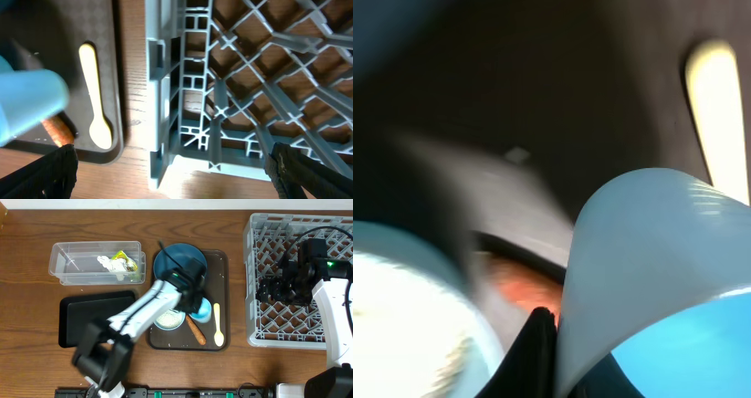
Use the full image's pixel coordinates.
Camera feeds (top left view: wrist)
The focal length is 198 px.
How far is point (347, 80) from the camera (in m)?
0.207
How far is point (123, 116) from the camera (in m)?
0.286
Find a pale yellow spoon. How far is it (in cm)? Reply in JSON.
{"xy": [89, 83], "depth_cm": 26.8}
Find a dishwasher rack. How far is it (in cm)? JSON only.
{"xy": [166, 101], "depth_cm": 18.2}
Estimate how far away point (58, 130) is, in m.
0.291
